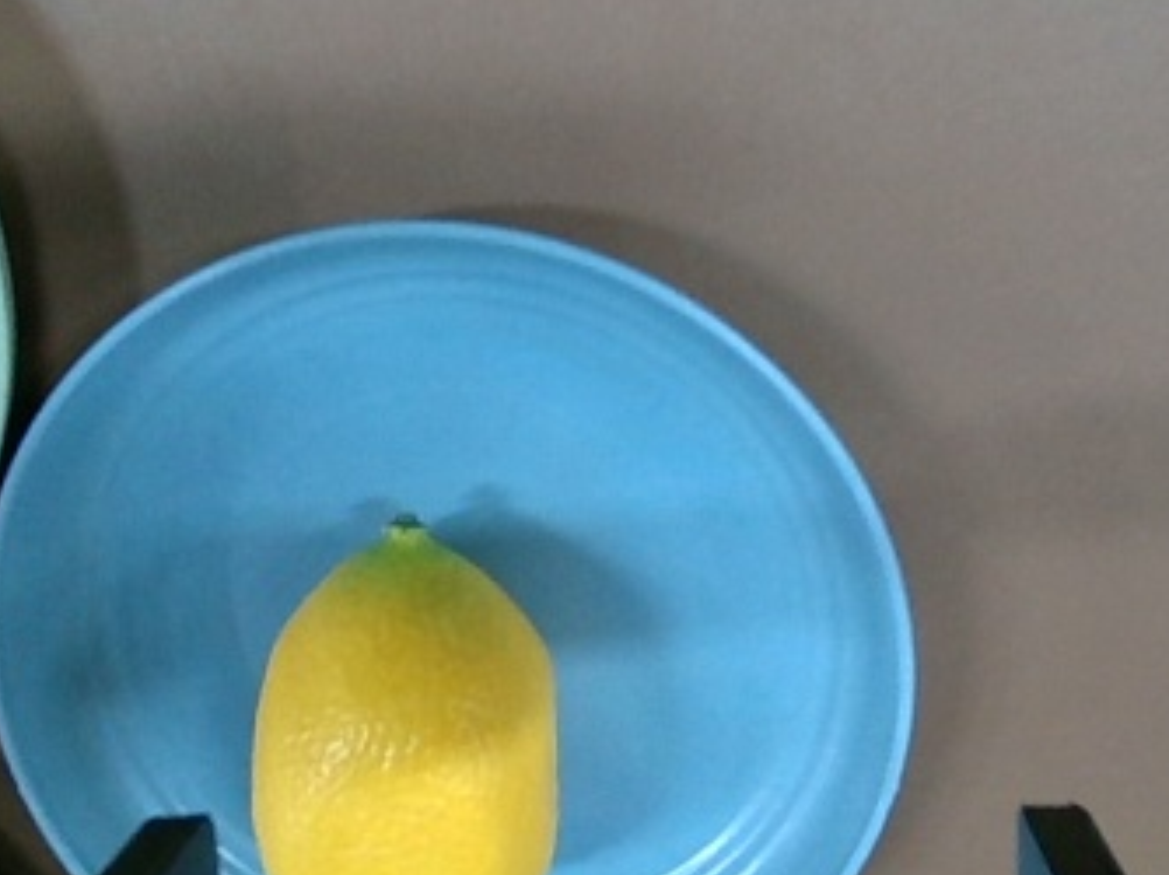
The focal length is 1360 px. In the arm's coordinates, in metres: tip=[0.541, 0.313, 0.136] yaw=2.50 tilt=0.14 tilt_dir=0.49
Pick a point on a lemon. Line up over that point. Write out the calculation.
Lemon: pixel (407, 750)
Spot straight below the gripper: (690, 472)
Error right in the picture ≈ -0.050 m
Error up in the picture ≈ -0.039 m
Picture right, in the arm's axes = (cos(yaw), sin(yaw)) = (cos(2.50), sin(2.50)) = (-0.801, 0.598)
Picture up, in the arm's axes = (-sin(yaw), cos(yaw)) = (-0.598, -0.801)
Move = error right * picture right + error up * picture up = -0.050 * (-0.801, 0.598) + (-0.039) * (-0.598, -0.801) = (0.063, 0.001) m
Goal = tip + move = (0.541, 0.313) + (0.063, 0.001) = (0.604, 0.314) m
Length of the move = sqrt(0.063^2 + 0.001^2) = 0.063 m
Lined up already (within 0.02 m)? 0.063 >= 0.02, so no
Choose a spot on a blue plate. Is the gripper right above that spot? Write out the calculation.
Blue plate: pixel (740, 540)
Spot straight below the gripper: (690, 472)
Error right in the picture ≈ 0.011 m
Error up in the picture ≈ -0.016 m
Picture right, in the arm's axes = (cos(yaw), sin(yaw)) = (cos(2.50), sin(2.50)) = (-0.801, 0.598)
Picture up, in the arm's axes = (-sin(yaw), cos(yaw)) = (-0.598, -0.801)
Move = error right * picture right + error up * picture up = 0.011 * (-0.801, 0.598) + (-0.016) * (-0.598, -0.801) = (0.001, 0.019) m
Goal = tip + move = (0.541, 0.313) + (0.001, 0.019) = (0.542, 0.332) m
Length of the move = sqrt(0.001^2 + 0.019^2) = 0.019 m
Lined up (within 0.02 m)? 0.019 < 0.02, so yes
